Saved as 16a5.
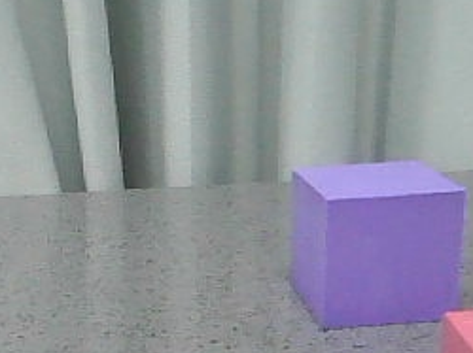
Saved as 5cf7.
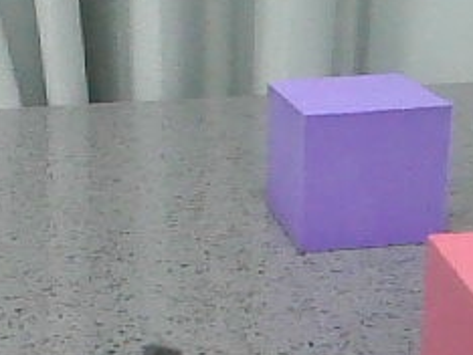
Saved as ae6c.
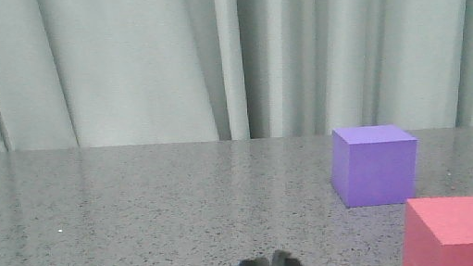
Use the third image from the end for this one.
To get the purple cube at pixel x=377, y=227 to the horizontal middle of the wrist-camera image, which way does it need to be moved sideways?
Left.
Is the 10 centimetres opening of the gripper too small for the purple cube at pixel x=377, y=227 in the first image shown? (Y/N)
N.
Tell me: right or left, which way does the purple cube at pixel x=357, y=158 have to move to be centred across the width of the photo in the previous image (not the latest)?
Left.
